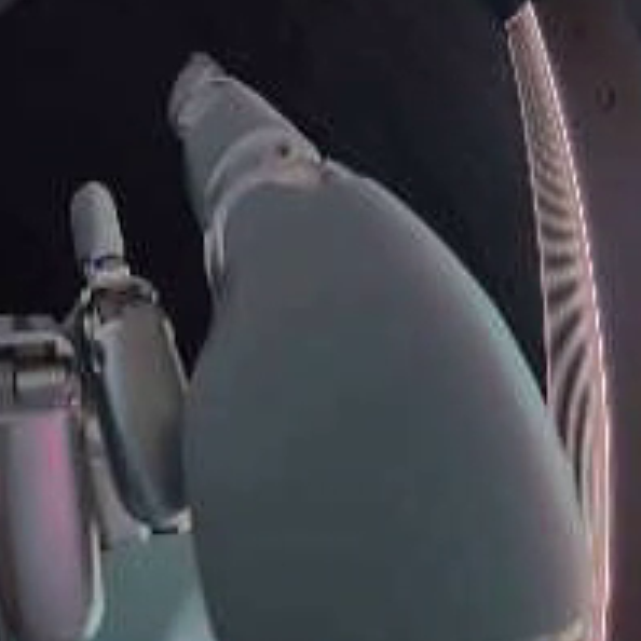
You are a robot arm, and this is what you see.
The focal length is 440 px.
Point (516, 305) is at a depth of 149 centimeters.
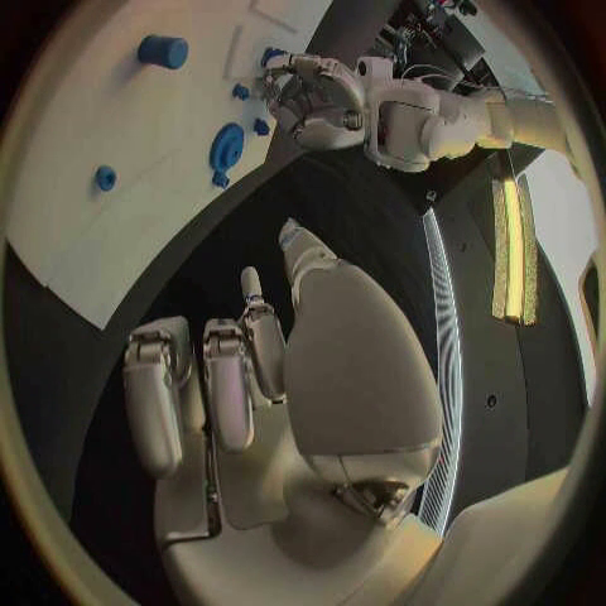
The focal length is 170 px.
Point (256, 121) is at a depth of 21 centimeters.
